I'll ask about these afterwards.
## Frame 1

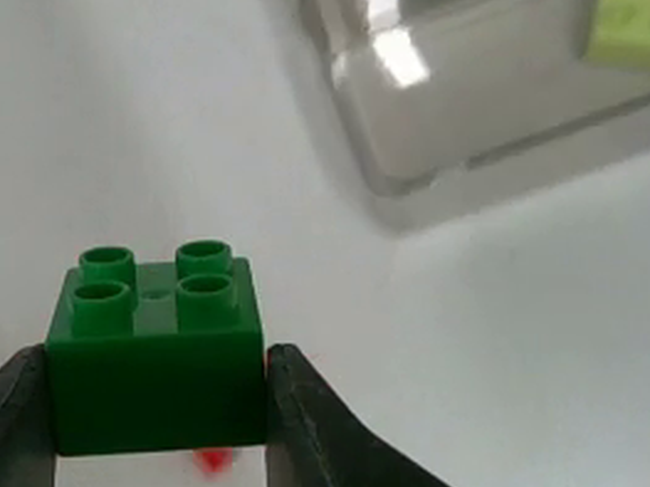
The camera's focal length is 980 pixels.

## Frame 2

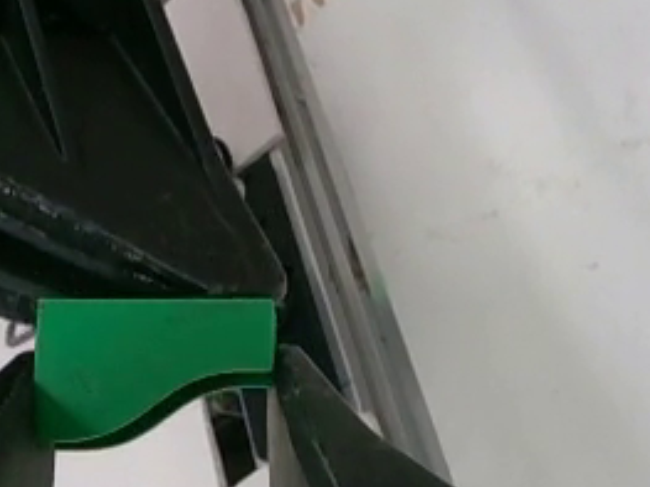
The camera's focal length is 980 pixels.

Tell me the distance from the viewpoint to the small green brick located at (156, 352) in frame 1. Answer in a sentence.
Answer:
Looking through the camera, the small green brick located at (156, 352) in frame 1 is about 141 mm away.
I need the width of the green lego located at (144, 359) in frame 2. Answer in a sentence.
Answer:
From the image, the width of the green lego located at (144, 359) in frame 2 is estimated at 16 mm.
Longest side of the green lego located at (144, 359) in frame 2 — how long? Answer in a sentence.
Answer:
Measured end to end, the green lego located at (144, 359) in frame 2 is approximately 32 mm.
